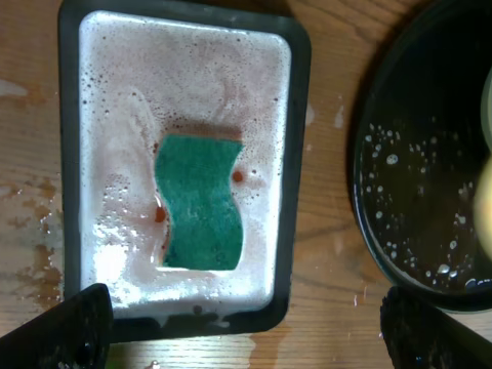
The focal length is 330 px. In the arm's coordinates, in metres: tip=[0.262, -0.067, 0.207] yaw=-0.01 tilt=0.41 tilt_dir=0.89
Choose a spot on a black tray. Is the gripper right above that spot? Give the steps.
Black tray: pixel (187, 326)
Going straight down, the gripper lands at: (187, 195)
Error right in the picture ≈ -0.003 m
Error up in the picture ≈ -0.122 m
Picture right, in the arm's axes = (cos(yaw), sin(yaw)) = (cos(-0.01), sin(-0.01)) = (1.000, -0.010)
Picture up, in the arm's axes = (-sin(yaw), cos(yaw)) = (0.010, 1.000)
Move = error right × picture right + error up × picture up = -0.003 × (1.000, -0.010) + (-0.122) × (0.010, 1.000) = (-0.004, -0.122) m
New position = tip + move = (0.262, -0.067) + (-0.004, -0.122) = (0.258, -0.189) m
Distance to move = √((-0.004)² + (-0.122)²) = 0.122 m
Lined up (within 0.02 m)? 0.122 ≥ 0.02, so no
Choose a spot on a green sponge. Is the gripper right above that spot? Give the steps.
Green sponge: pixel (196, 159)
Going straight down, the gripper lands at: (187, 195)
Error right in the picture ≈ 0.007 m
Error up in the picture ≈ 0.029 m
Picture right, in the arm's axes = (cos(yaw), sin(yaw)) = (cos(-0.01), sin(-0.01)) = (1.000, -0.010)
Picture up, in the arm's axes = (-sin(yaw), cos(yaw)) = (0.010, 1.000)
Move = error right × picture right + error up × picture up = 0.007 × (1.000, -0.010) + 0.029 × (0.010, 1.000) = (0.007, 0.029) m
New position = tip + move = (0.262, -0.067) + (0.007, 0.029) = (0.269, -0.038) m
Distance to move = √(0.007² + 0.029²) = 0.030 m
Lined up (within 0.02 m)? 0.030 ≥ 0.02, so no
